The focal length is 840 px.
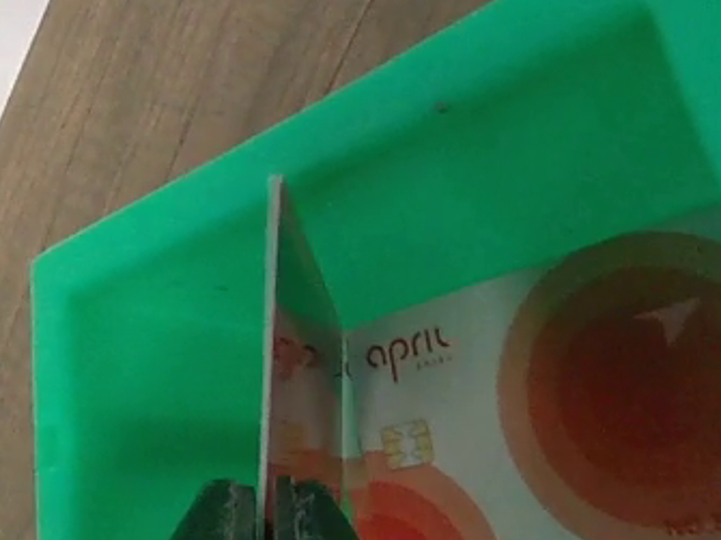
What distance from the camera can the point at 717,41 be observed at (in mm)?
84

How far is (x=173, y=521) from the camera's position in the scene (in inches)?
5.58

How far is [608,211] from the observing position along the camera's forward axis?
5.85 inches

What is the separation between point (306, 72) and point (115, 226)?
0.105 meters

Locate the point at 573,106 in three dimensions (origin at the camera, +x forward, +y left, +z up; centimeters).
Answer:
(10.9, -2.6, 2.1)

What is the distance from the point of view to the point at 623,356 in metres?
0.152

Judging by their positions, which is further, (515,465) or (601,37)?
(515,465)

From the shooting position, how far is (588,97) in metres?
0.108

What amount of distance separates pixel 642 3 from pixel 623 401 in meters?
0.081

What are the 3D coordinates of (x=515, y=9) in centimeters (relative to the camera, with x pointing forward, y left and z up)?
(10.0, -1.8, 3.0)

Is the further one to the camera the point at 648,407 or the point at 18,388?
the point at 18,388

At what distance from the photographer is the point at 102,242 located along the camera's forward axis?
0.454 ft

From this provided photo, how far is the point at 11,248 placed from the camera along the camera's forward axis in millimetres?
309

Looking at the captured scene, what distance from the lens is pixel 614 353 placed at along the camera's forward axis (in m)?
0.153

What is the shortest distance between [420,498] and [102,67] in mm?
199

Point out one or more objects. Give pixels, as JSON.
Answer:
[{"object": "thin credit card", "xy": [287, 343]}]

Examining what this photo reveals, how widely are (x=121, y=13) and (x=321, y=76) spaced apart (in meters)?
0.110

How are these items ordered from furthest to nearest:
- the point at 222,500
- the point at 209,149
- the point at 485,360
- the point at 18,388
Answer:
1. the point at 18,388
2. the point at 209,149
3. the point at 485,360
4. the point at 222,500
